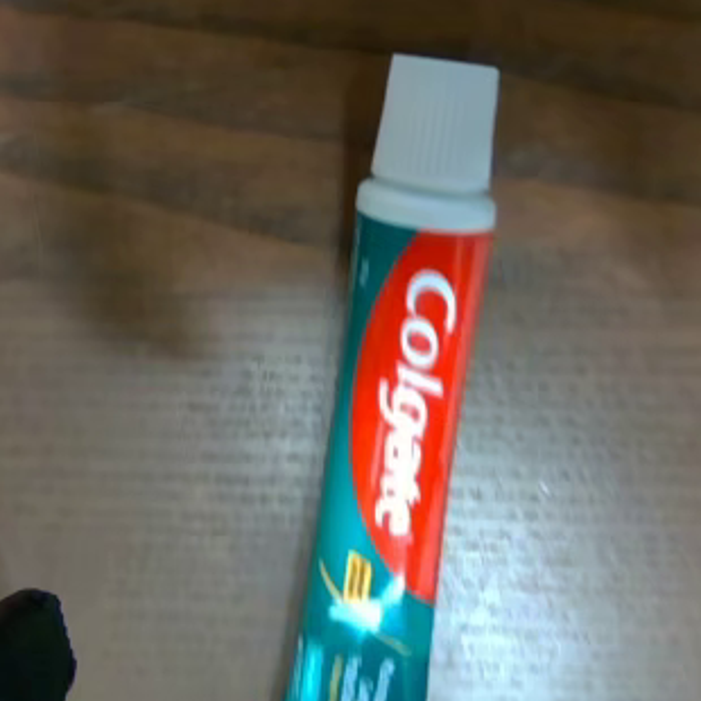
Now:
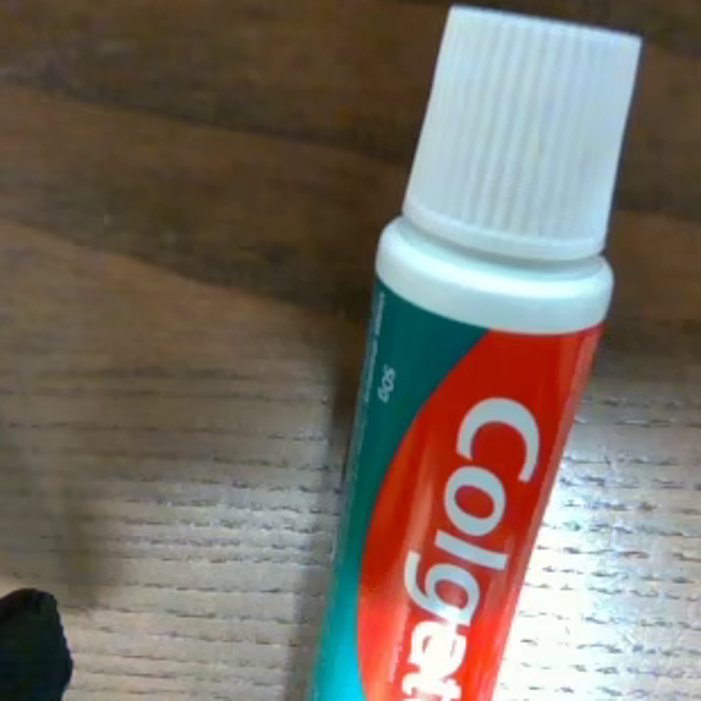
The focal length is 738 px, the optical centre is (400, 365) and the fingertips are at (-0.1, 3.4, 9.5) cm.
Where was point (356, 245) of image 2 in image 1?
[344, 203]
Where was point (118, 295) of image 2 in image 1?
[191, 242]
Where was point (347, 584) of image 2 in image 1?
[343, 414]
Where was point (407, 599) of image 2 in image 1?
[381, 418]
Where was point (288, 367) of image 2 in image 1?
[302, 289]
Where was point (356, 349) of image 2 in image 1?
[345, 270]
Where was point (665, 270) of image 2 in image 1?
[541, 215]
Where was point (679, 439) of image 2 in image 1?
[560, 333]
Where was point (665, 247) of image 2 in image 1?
[540, 200]
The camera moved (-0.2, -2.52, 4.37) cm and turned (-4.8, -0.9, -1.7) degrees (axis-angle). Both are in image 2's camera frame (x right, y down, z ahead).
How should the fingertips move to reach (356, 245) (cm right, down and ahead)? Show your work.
Match in image 1: (344, 203)
Lens distortion: small
With the camera's turn undone = (344, 203) rotated by (4.8, 0.9, 1.7) degrees = (360, 136)
Disparity in y = 136 - 245 = -109 px
Pixels from centre = 136 - 365 = -229 px
Depth = (focal length × move down - pixels from centre × move ahead) / disparity = (738 × (-2.52) - (-229) × 4.37) / (-109) = (-1859.76 - (-1000.73)) / (-109) = -859.03 / (-109) = 7.9 cm
Right of the camera = (x - centre x) × depth / focal length = (356 - 400) × 7.9 / 738 = -0.5 cm
Down from the camera = (y - centre y) × depth / focal length = (245 - 365) × 7.9 / 738 = -1.3 cm
Offset = (right, down, depth) - fingertips = (-0.5, -1.3, 7.9) - (-0.1, 3.4, 9.5) = (-0.4, -4.7, -1.6) cm
Is that point where the fingertips would close? no
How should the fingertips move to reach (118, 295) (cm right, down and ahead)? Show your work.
Match in image 1: (191, 242)
Lens distortion: small
With the camera's turn undone = (191, 242) rotated by (4.8, 0.9, 1.7) degrees = (205, 172)
Disparity in y = 172 - 295 = -123 px
Pixels from centre = 172 - 365 = -193 px
Depth = (focal length × move down - pixels from centre × move ahead) / disparity = (738 × (-2.52) - (-193) × 4.37) / (-123) = (-1859.76 - (-843.41)) / (-123) = -1016.35 / (-123) = 8.3 cm
Right of the camera = (x - centre x) × depth / focal length = (118 - 400) × 8.3 / 738 = -3.2 cm
Down from the camera = (y - centre y) × depth / focal length = (295 - 365) × 8.3 / 738 = -0.8 cm
Offset = (right, down, depth) - fingertips = (-3.2, -0.8, 8.3) - (-0.1, 3.4, 9.5) = (-3.1, -4.2, -1.2) cm
Is that point where the fingertips would close? no
